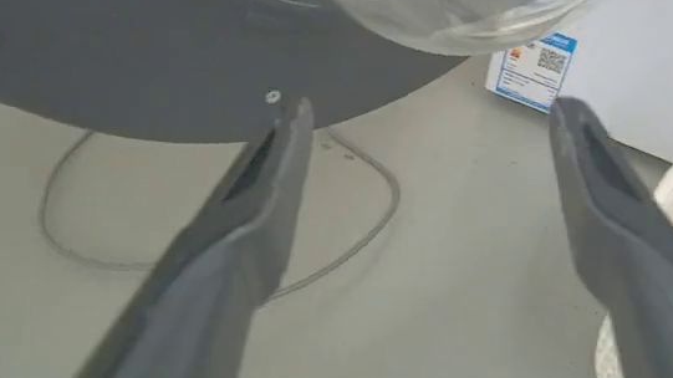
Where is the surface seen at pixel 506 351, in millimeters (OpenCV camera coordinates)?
(146, 140, 536)

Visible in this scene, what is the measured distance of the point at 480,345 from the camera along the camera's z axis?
542 mm

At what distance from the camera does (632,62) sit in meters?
0.538

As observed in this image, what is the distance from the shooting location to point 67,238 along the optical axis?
2.099ft

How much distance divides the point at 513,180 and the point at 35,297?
46.1 cm

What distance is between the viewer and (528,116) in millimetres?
689

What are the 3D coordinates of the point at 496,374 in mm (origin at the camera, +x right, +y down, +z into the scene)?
(134, 156, 527)

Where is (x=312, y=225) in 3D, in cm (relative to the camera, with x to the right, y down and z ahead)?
(-2.3, 3.5, 62.9)

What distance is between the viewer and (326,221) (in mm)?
630

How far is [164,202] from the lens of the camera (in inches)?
25.91

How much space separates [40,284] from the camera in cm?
61.3

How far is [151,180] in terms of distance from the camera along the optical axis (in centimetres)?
67.6

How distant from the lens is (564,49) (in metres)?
0.572
